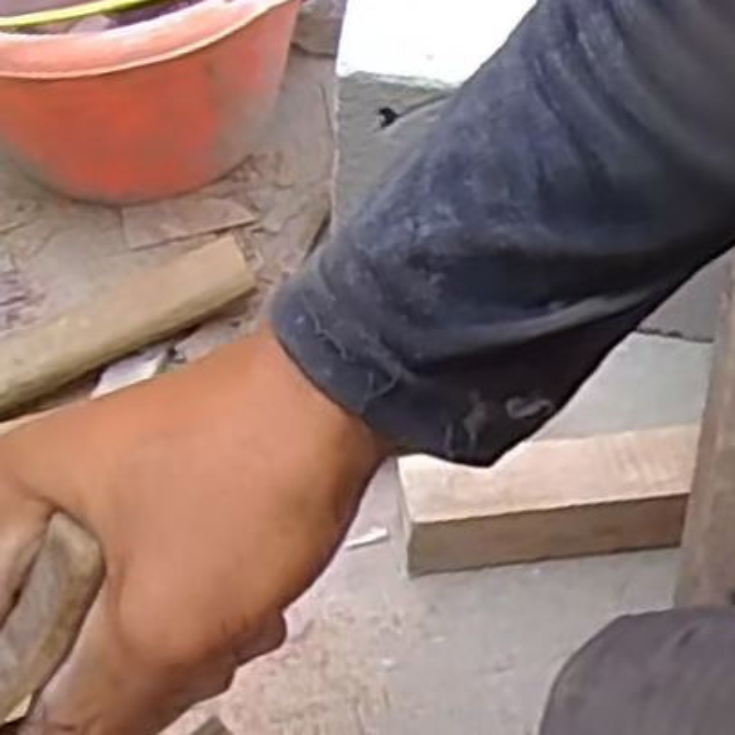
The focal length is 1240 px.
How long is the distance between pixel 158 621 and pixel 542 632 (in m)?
0.40

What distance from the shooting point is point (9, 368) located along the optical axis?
0.68 m

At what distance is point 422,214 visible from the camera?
29.0cm

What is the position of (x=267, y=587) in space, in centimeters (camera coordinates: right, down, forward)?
(-2.4, 5.0, 30.0)

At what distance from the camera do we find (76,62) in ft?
1.97

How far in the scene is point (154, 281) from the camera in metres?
0.69

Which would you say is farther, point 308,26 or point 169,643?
point 308,26

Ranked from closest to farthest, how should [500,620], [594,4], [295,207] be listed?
[594,4]
[500,620]
[295,207]

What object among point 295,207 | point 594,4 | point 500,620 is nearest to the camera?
point 594,4

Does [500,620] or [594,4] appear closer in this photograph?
[594,4]

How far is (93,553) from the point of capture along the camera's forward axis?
0.30 meters

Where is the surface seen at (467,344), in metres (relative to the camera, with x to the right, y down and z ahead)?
(0.023, -0.006, 0.297)

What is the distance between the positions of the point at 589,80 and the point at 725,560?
319 millimetres

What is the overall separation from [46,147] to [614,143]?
1.817ft

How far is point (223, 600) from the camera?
0.30 metres

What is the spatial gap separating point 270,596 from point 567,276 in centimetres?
10.2

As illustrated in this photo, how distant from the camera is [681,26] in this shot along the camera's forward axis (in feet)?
0.89

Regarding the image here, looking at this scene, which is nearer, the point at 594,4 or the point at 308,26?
the point at 594,4

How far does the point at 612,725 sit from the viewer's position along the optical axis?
11.98 inches

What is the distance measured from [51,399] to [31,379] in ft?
0.05

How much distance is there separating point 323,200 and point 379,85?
0.21 metres

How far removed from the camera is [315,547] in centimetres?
30.4

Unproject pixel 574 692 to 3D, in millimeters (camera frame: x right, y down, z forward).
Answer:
(50, 78, 326)
